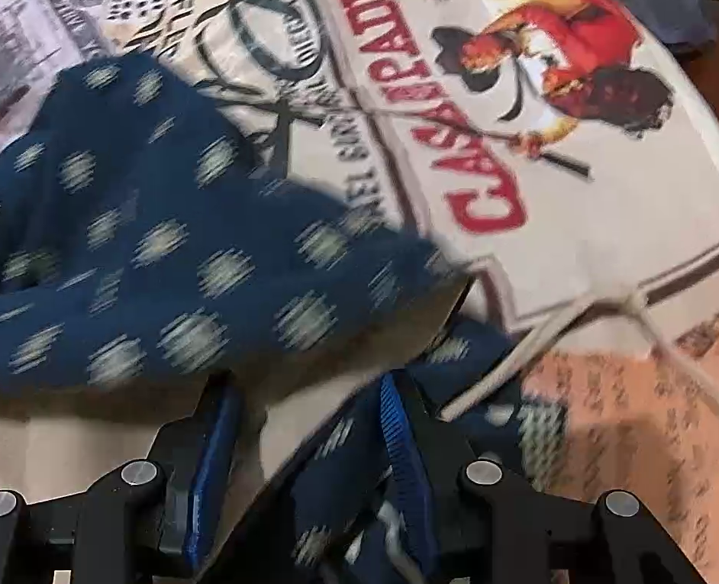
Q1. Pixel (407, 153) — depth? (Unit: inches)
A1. Looks like 7.9 inches.

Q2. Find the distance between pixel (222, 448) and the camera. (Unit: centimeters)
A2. 8.8 centimeters, roughly.

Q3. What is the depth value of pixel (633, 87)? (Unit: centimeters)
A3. Roughly 23.2 centimeters.

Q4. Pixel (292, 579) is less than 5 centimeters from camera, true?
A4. no

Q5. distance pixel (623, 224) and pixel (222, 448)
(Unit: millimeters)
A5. Looks like 191 millimeters.

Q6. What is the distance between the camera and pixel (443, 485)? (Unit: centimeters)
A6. It's 7.9 centimeters away.

